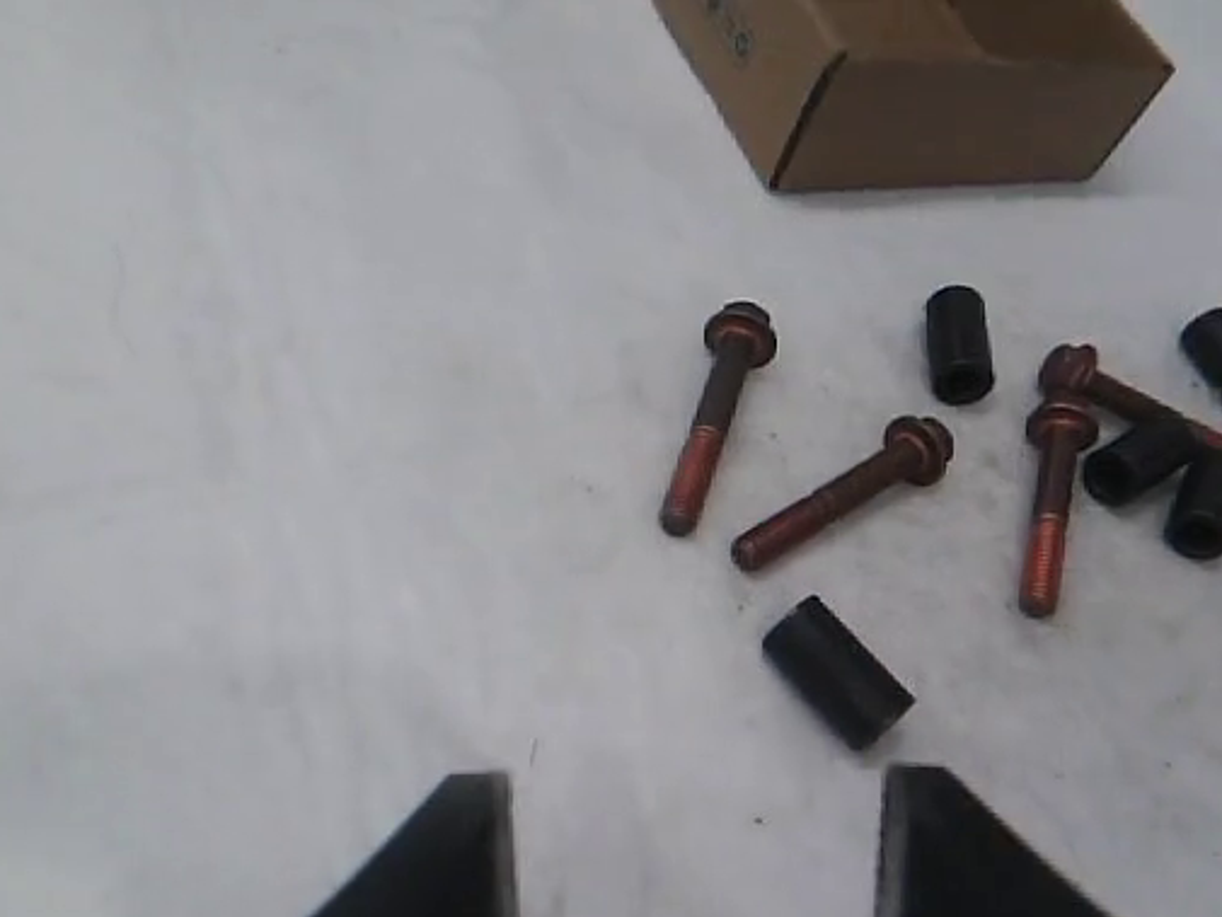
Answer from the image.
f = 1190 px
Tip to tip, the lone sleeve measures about 33mm.
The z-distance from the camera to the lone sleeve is 262mm.
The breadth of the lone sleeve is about 17mm.
